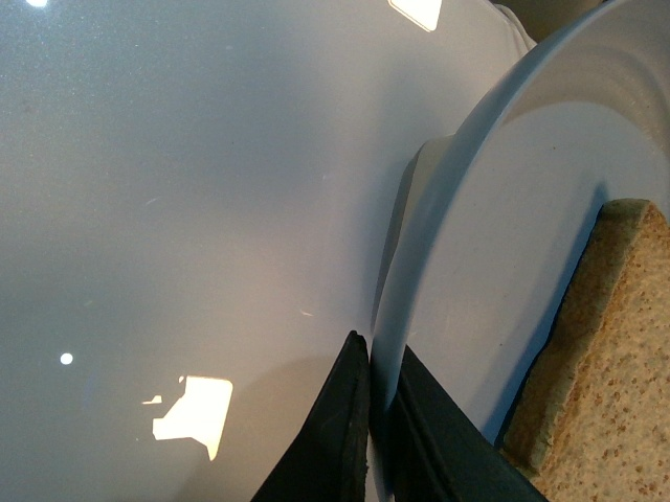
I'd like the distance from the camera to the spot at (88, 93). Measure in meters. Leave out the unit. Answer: 0.310
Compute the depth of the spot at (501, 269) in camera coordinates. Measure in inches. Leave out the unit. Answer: 4.8
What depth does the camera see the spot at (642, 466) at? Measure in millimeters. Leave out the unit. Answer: 134
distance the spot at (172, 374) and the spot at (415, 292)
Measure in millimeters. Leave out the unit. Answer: 319
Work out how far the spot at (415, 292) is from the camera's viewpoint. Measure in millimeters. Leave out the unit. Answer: 83
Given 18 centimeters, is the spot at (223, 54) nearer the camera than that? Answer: No.
